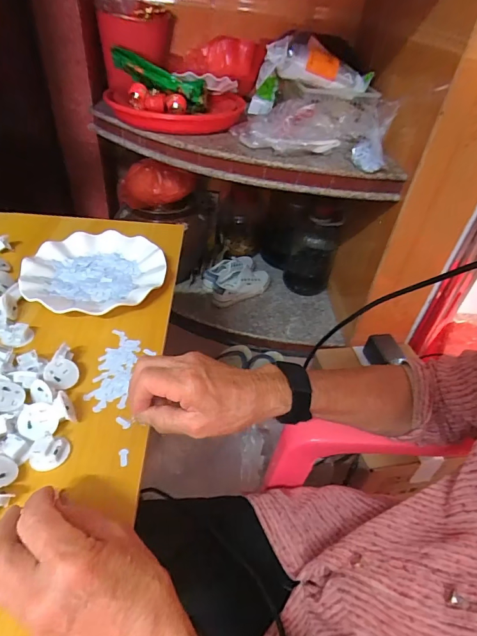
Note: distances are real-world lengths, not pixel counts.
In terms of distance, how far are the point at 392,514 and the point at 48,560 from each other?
285 mm

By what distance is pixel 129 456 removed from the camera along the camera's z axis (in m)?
0.348

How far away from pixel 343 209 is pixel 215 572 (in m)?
1.053

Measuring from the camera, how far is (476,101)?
2.298 ft

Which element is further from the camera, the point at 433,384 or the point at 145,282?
the point at 145,282

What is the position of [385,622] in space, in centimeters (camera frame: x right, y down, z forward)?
(10.7, 22.2, 28.1)

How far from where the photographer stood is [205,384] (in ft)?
1.058

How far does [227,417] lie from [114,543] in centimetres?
12.5

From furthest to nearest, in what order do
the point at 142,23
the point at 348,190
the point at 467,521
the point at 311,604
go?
1. the point at 142,23
2. the point at 348,190
3. the point at 311,604
4. the point at 467,521

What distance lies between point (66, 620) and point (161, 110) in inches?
38.53

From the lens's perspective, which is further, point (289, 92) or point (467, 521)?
point (289, 92)

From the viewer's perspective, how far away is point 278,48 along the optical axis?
2.944 ft

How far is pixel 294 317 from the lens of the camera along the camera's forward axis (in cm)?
127.0

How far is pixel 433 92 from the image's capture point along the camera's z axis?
3.018ft

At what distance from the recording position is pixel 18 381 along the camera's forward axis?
1.225 feet

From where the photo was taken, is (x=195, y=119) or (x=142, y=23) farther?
(x=142, y=23)

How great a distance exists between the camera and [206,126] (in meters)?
0.901

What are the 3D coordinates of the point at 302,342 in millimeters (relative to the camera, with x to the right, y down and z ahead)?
(197, 76, 1187)

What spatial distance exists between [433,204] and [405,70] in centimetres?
32.3

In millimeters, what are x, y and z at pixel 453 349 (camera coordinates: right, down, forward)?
(521, 77, 931)

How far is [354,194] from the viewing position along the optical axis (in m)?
0.853

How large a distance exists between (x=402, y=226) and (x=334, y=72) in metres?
0.386

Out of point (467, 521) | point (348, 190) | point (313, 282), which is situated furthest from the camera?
point (313, 282)
